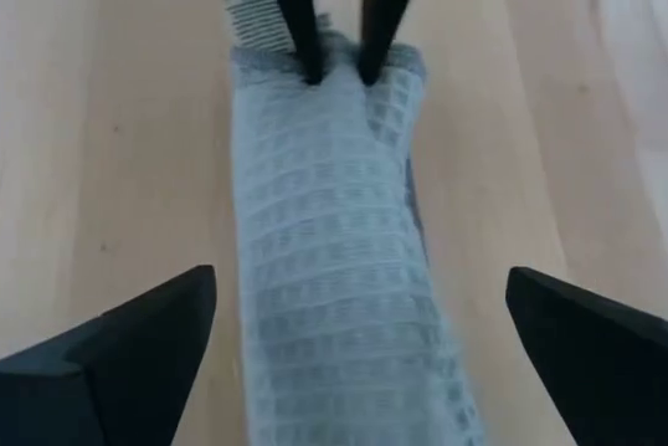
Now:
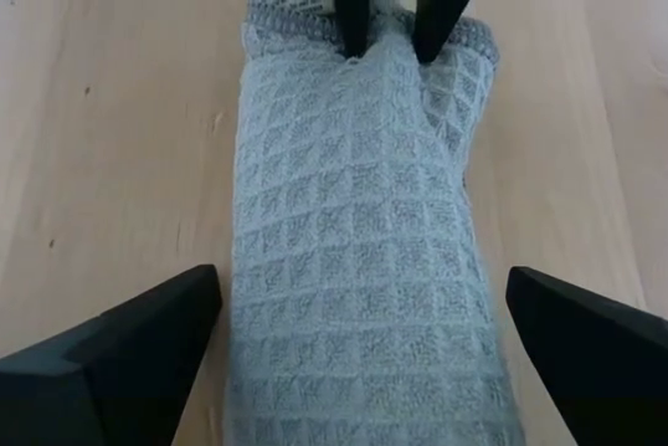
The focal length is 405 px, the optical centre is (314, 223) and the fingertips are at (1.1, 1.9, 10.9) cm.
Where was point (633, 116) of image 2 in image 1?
[554, 111]
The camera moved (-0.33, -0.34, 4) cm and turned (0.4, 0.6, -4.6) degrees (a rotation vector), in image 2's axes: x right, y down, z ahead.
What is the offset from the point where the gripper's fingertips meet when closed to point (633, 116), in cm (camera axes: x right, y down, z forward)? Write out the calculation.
In image 1: (554, 111)
Lens distortion: small
With the camera's turn undone = (554, 111) rotated by (-0.4, -0.6, 4.6) degrees = (556, 134)
Disparity in x = 556 - 633 = -77 px
Pixels from centre = 556 - 314 = 242 px
Depth = (focal length × move right - pixels from centre × move ahead) / disparity = (405 × (-0.33) - 242 × 4) / (-77) = (-133.65 - 968) / (-77) = -1101.65 / (-77) = 14.3 cm
Right of the camera ≈ 11.4 cm
Down from the camera ≈ -3.9 cm
Offset = (right, down, depth) - fingertips = (11.4, -3.9, 14.3) - (1.1, 1.9, 10.9) = (10.3, -5.8, 3.4) cm
Between the fingers? no
